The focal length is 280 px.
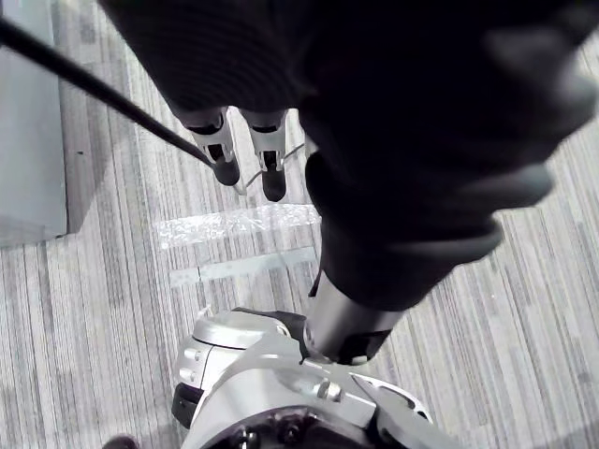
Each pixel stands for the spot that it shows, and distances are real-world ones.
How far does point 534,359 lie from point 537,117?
95.9cm

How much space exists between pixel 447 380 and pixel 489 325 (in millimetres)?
181

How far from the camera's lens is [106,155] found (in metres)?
0.581

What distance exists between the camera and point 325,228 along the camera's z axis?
0.079 metres

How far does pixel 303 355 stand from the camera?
198mm

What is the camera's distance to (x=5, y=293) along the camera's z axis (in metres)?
0.522

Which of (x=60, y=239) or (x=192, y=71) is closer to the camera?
(x=192, y=71)

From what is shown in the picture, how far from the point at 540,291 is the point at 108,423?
3.462 ft

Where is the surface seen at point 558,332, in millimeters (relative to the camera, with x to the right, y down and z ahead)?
(681, 263, 765)

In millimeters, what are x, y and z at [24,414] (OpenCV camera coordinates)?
(-518, 328, 505)

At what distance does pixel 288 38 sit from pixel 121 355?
0.664 meters

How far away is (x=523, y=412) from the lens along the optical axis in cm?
71.5

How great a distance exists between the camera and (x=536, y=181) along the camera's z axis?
2.19 inches

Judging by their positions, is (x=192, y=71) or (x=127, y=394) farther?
(x=127, y=394)

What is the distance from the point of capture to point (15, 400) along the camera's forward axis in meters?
0.505

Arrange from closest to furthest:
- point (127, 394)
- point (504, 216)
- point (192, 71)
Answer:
point (192, 71), point (127, 394), point (504, 216)

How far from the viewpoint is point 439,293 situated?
2.320ft

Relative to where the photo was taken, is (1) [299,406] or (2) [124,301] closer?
(1) [299,406]

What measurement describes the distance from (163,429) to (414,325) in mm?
574

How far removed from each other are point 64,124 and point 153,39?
71.2 centimetres

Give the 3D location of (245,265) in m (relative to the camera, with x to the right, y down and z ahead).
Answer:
(-0.134, 0.065, 0.612)

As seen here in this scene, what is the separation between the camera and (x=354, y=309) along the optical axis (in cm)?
9.3

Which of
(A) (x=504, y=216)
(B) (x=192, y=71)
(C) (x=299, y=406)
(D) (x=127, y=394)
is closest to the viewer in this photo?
(B) (x=192, y=71)
